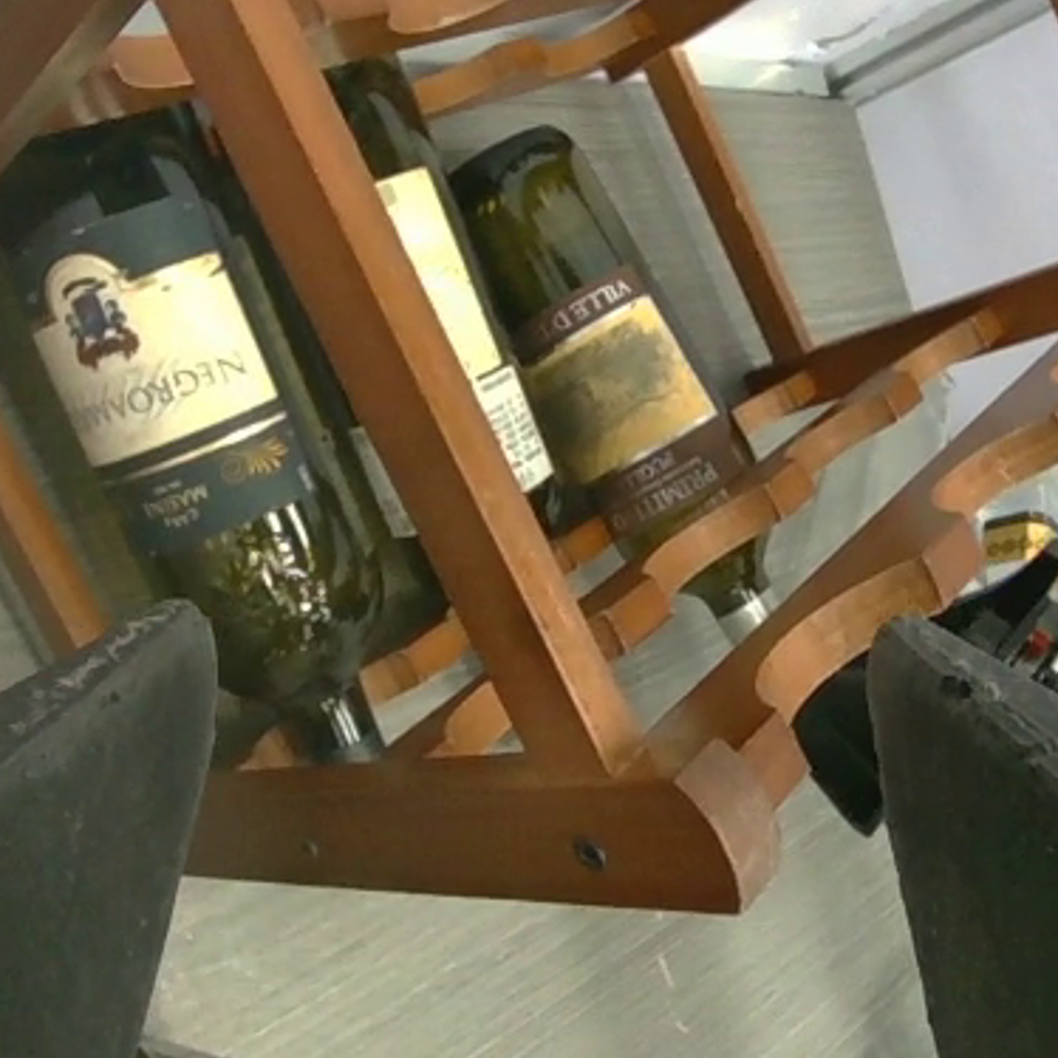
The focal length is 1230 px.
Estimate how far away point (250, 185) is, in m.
0.225
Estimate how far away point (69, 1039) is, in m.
0.104
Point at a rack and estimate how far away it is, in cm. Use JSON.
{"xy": [620, 816], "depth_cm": 23.2}
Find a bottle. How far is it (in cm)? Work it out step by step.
Position in the image: (137, 278)
Endpoints: (103, 487), (311, 406)
Size in pixels = √((311 − 103)² + (487 − 406)²) = 223 px
True size ≈ 7.0 cm
Distance from the camera = focal length × true size ÷ size in pixels = 1230 × 7.0 ÷ 223 = 38.6 cm
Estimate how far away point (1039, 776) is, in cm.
9.3
